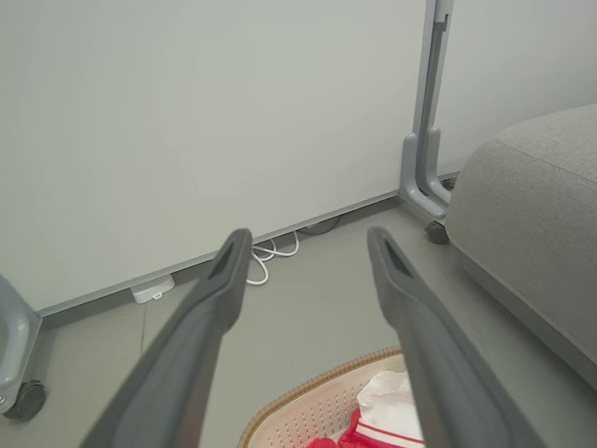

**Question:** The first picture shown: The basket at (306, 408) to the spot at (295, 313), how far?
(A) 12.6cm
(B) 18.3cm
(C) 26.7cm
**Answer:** C

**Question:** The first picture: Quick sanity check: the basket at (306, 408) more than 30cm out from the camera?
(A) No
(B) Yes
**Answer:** B

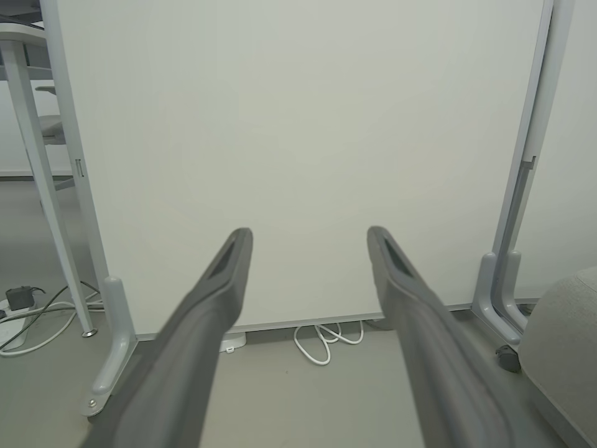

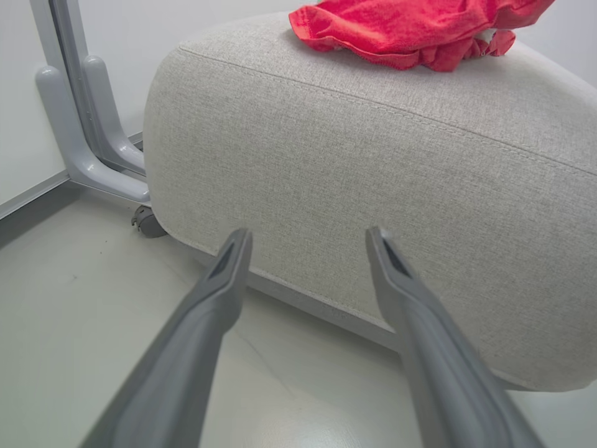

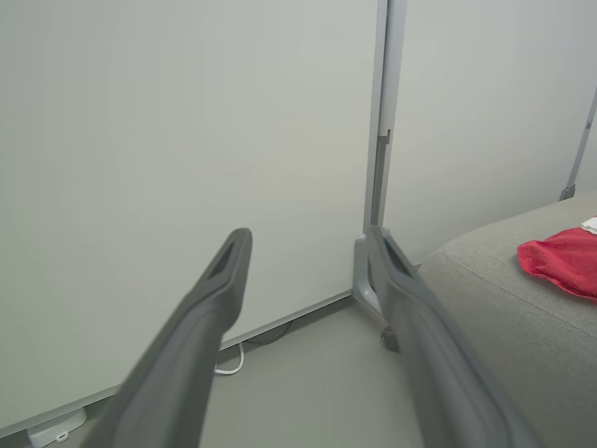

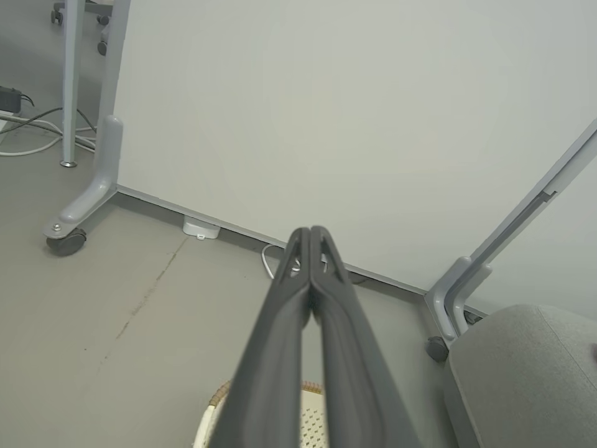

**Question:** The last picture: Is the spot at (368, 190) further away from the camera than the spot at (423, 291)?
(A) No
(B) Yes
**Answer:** A

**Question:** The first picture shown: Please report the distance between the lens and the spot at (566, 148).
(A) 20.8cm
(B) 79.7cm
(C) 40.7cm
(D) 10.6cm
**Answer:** C

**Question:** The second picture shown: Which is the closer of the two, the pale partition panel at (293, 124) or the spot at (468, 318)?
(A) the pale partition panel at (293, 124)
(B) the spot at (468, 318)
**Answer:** A

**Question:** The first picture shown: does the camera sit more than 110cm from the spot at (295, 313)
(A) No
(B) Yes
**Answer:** A

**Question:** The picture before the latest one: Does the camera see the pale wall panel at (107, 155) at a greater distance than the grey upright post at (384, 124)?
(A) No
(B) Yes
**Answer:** A

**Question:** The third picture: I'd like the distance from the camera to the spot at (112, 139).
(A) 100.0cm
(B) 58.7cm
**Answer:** B

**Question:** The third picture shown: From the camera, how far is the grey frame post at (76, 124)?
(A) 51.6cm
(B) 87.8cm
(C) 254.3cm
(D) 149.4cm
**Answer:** A

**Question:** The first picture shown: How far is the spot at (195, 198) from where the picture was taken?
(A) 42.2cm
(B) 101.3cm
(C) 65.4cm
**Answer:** C

